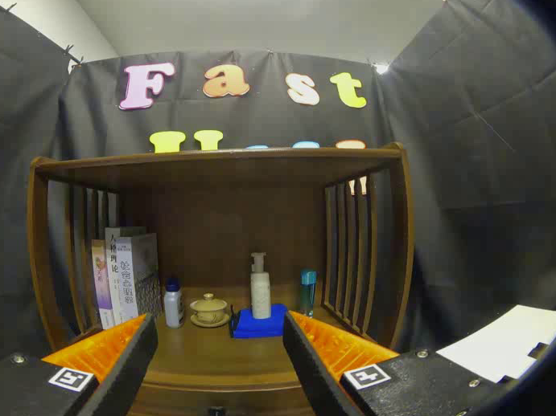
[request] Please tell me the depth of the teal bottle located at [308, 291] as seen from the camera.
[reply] I'd say 22.6 in.
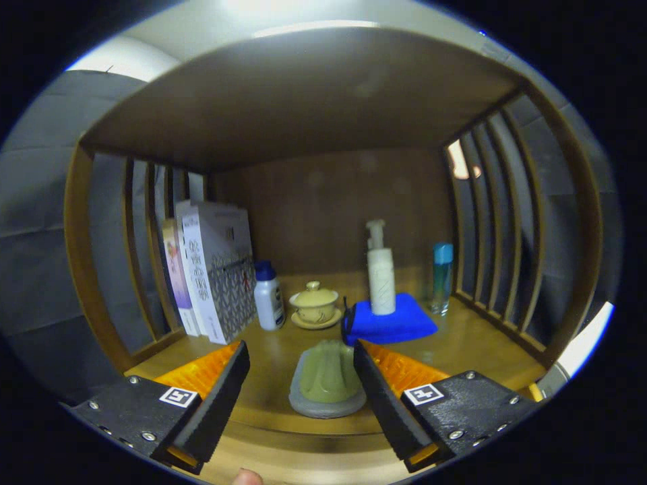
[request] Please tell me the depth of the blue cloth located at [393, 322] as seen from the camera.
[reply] I'd say 12.1 in.
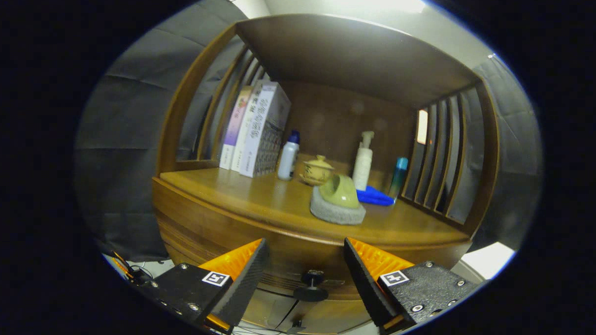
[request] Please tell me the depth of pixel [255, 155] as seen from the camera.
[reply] I'd say 13.0 in.
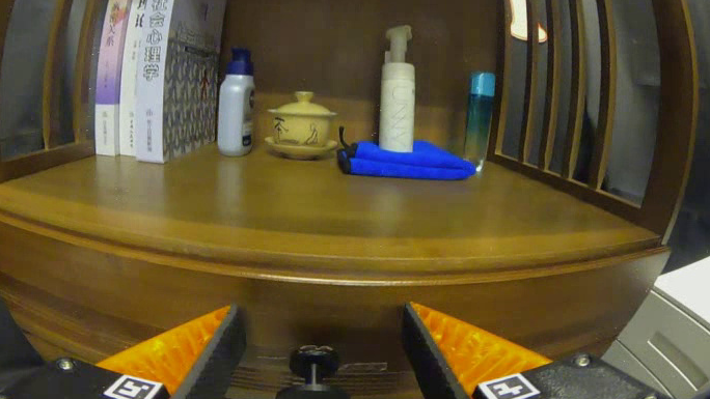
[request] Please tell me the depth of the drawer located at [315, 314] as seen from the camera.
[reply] I'd say 6.1 in.
